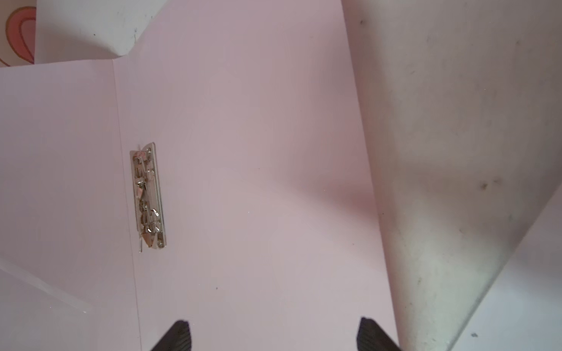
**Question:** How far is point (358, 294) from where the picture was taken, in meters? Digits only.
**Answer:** 0.149

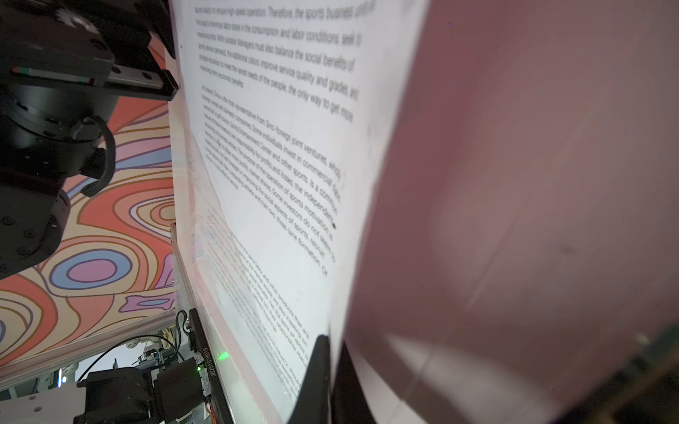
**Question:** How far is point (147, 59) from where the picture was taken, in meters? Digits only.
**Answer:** 0.182

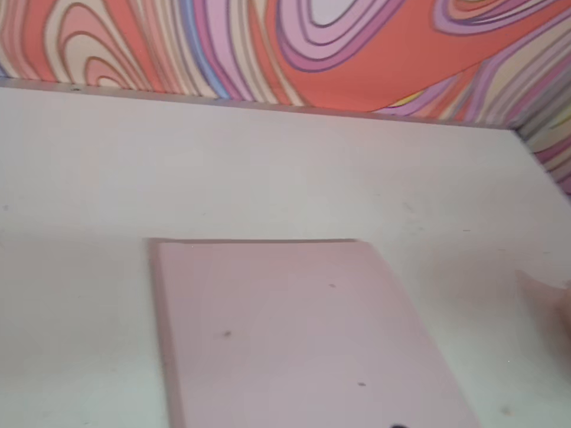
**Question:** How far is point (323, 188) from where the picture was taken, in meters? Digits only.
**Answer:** 0.514

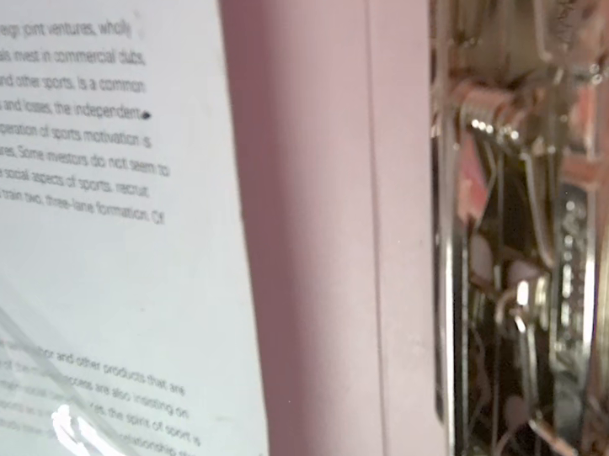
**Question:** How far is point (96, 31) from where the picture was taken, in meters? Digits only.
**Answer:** 0.126

